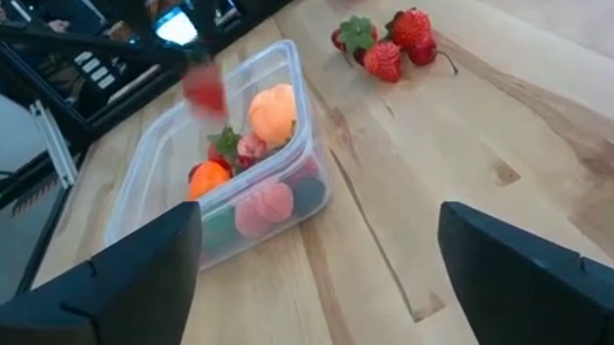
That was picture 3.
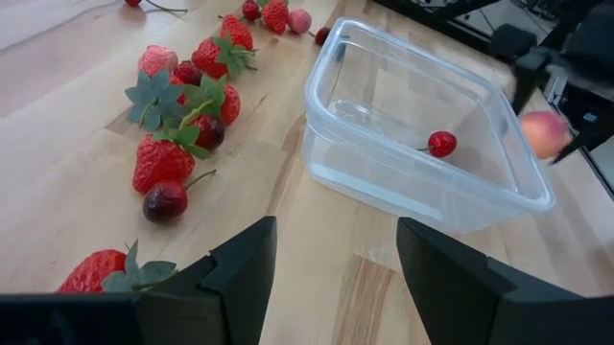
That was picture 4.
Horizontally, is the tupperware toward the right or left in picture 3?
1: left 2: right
1

